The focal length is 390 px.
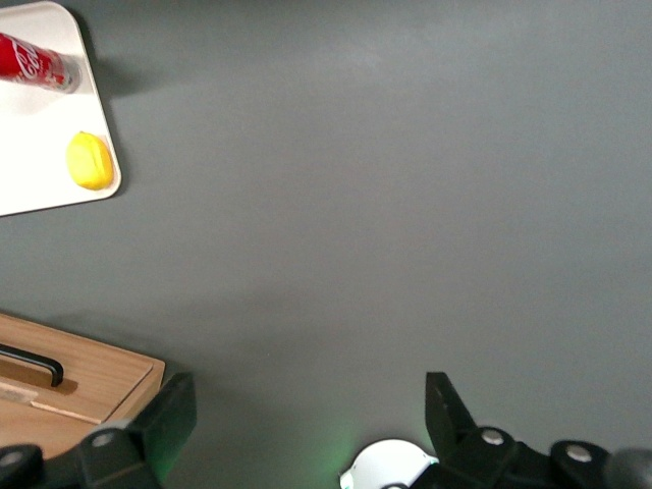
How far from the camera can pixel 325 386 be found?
674mm

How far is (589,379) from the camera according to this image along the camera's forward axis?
677 millimetres

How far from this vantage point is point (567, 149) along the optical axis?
1.912 ft

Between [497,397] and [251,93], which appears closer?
[251,93]

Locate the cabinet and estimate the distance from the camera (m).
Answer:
[93,383], 0.560 m

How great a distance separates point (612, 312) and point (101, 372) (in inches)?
32.38

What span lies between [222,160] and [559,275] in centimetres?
56.1

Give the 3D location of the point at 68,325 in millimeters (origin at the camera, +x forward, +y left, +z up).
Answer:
(647, 436, -134)

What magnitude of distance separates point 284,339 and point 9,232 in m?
0.463

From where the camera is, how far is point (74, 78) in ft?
1.789

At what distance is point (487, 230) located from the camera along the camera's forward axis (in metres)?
0.612

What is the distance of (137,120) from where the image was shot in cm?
56.8

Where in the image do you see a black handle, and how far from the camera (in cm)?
(37, 360), 53.4 cm

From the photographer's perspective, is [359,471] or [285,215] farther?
[359,471]

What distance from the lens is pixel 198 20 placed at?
53.6cm

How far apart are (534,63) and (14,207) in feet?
2.627

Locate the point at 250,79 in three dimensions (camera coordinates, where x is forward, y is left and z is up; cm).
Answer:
(55.5, 11.4, 23.5)

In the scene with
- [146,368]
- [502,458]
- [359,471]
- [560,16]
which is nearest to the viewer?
[502,458]

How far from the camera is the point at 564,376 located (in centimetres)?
67.5
